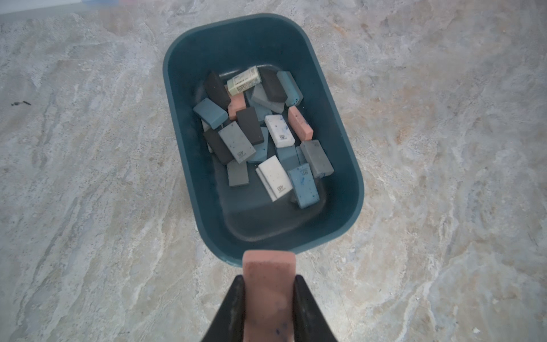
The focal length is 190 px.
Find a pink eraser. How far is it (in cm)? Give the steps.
Position in the image: (297, 121)
Edge pixels: (288, 109), (309, 139)
Span in pixels = √((309 − 288)² + (139 − 109)²) = 37 px
Physical span ≈ 4.6 cm
Depth = focal length × physical span / span in pixels = 190 × 4.6 / 37 = 23.6 cm
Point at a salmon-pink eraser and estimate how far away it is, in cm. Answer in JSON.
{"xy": [238, 105], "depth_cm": 25.5}
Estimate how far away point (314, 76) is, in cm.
21.7
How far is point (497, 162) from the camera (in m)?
0.274
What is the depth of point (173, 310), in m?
0.215
